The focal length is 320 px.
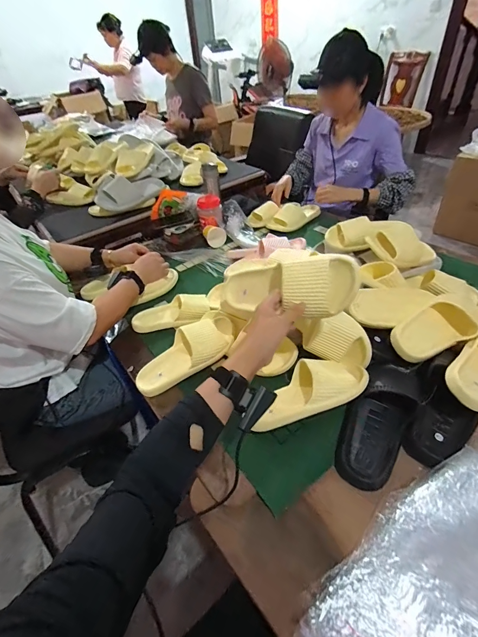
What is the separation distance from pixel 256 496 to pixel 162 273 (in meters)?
0.651

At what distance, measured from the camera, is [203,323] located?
70.9 centimetres

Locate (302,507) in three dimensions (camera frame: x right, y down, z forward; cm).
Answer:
(10.0, 29.7, 50.0)

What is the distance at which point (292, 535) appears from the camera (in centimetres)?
47.9

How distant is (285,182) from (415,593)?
3.893 ft

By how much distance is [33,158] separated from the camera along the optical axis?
1.578 m

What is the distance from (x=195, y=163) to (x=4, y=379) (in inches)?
41.59

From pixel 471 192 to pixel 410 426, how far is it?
5.888 ft

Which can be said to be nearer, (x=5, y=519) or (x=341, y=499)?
(x=341, y=499)

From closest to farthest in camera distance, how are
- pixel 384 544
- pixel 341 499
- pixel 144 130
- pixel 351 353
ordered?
pixel 384 544 < pixel 341 499 < pixel 351 353 < pixel 144 130

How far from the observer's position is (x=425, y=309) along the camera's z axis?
2.132ft

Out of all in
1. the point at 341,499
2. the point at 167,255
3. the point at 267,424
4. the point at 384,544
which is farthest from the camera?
the point at 167,255

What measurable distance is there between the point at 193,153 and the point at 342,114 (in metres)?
0.710

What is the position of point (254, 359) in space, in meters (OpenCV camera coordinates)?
(0.022, 0.060, 0.459)

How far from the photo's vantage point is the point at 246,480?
0.526 m

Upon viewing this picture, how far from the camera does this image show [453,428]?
0.546 m

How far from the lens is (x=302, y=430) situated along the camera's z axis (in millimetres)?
579

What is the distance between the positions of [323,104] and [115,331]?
1.036 m

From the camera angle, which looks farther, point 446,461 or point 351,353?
point 351,353

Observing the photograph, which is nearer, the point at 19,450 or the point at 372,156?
the point at 19,450

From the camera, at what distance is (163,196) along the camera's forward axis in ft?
3.563

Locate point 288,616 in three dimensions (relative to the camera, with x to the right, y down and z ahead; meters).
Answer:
(0.065, 0.390, 0.416)

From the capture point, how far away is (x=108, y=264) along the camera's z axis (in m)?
0.970
